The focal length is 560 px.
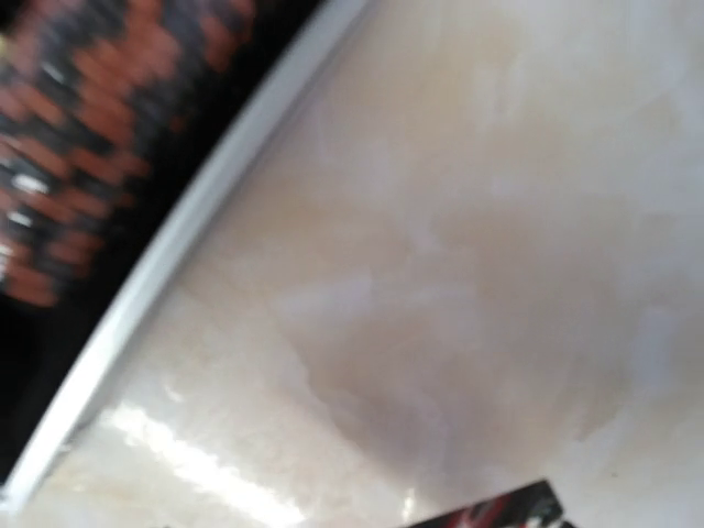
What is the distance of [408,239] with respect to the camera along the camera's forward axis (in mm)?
132

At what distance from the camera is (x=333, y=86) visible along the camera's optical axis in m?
0.126

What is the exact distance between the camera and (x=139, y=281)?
9.9 cm

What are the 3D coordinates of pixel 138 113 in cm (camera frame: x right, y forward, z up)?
(-3.5, 8.8, 2.5)

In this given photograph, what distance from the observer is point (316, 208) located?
13.0 cm

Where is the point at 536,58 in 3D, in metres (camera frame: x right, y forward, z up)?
(0.045, 0.126, 0.049)

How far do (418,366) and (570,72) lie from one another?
0.081 meters

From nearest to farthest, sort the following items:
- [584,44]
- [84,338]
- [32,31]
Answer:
[32,31] → [84,338] → [584,44]

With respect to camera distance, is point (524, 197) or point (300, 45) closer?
point (300, 45)

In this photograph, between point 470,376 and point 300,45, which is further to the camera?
point 470,376

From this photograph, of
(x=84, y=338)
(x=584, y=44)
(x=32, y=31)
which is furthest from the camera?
(x=584, y=44)

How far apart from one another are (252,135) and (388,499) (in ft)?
0.330

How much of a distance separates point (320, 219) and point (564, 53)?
0.071 metres

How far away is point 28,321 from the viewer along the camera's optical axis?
0.104 m

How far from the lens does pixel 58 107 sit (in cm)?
8.4

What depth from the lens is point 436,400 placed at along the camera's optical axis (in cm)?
13.8

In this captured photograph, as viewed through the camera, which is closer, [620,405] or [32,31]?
[32,31]

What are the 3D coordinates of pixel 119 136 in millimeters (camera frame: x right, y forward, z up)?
(-38, 89, 21)

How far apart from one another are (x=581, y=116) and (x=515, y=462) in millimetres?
91

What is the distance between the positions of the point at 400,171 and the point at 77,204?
2.80 inches

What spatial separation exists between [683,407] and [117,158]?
0.154 m

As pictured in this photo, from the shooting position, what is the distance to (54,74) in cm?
8.2

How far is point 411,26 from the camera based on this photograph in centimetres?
12.4
